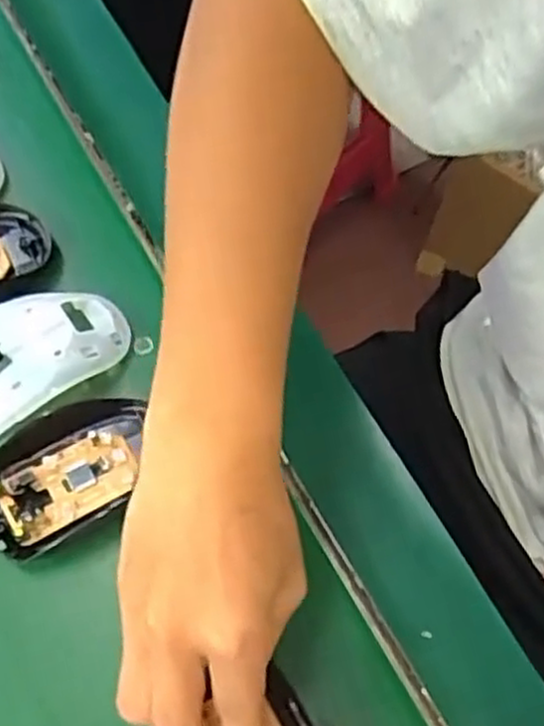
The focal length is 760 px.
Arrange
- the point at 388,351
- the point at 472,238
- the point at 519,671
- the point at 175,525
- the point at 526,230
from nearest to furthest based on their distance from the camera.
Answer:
the point at 175,525 < the point at 519,671 < the point at 526,230 < the point at 388,351 < the point at 472,238

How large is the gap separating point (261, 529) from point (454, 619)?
0.406 ft

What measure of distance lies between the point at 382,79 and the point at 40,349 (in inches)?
8.19

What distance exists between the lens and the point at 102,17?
0.553m

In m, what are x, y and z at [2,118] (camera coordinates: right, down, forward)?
(-0.161, -0.143, 0.504)

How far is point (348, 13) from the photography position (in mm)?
324

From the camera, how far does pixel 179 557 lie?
0.912ft

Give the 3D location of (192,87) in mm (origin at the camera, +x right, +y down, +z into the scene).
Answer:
(-31, -108, 331)

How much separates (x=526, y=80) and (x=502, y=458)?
11.15 inches

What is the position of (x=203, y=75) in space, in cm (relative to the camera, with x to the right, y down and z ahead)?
(-2.7, -11.3, 33.2)

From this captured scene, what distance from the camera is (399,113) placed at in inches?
13.92

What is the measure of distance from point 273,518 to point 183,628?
5.5 cm

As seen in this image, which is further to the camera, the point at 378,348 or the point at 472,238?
the point at 472,238

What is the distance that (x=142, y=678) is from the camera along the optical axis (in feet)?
0.936

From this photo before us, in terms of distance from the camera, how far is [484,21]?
11.98 inches

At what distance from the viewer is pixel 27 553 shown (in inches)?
14.48

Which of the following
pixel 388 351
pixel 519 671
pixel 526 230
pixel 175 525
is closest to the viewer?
pixel 175 525

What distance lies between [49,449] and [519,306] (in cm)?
26.4

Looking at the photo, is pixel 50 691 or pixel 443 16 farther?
pixel 50 691

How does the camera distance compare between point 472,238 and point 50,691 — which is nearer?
point 50,691

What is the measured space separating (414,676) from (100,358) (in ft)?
0.748

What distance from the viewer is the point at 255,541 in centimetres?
28.4

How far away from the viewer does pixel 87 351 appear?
407mm
